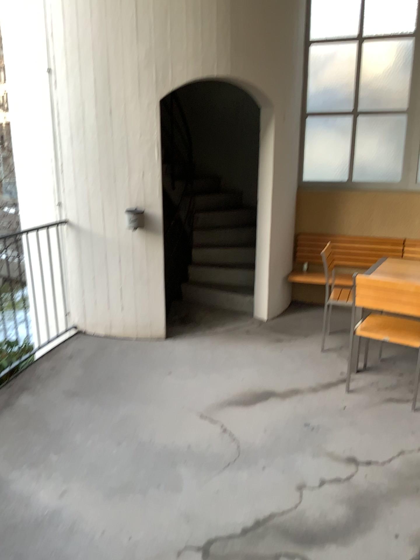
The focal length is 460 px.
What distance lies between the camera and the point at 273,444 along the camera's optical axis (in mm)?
2633

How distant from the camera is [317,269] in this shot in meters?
5.00

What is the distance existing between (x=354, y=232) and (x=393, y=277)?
181 centimetres

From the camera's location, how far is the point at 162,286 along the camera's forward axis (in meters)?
3.99

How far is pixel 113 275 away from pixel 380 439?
2.44 meters

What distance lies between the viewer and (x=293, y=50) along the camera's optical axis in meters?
4.27

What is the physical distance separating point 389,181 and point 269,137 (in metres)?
1.45

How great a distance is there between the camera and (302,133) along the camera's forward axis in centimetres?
472

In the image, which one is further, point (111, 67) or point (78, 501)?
point (111, 67)

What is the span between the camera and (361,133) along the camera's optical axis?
4785 mm

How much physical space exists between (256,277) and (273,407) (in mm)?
1772

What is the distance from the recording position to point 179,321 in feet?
14.9

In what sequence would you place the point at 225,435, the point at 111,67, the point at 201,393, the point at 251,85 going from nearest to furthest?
the point at 225,435 < the point at 201,393 < the point at 111,67 < the point at 251,85

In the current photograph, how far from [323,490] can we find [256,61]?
3.26 metres

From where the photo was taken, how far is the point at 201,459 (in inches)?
98.1

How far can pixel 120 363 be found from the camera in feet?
11.9

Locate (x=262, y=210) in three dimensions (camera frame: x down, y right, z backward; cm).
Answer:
(-61, 51, -446)

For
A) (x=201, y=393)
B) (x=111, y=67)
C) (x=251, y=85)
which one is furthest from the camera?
(x=251, y=85)

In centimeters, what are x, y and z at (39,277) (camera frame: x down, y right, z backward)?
(4, -156, -428)

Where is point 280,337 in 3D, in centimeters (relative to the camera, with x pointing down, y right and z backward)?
(57, 64, -420)

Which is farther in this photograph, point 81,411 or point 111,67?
point 111,67

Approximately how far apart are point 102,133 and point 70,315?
1.67 m

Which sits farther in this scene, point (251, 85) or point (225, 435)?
point (251, 85)
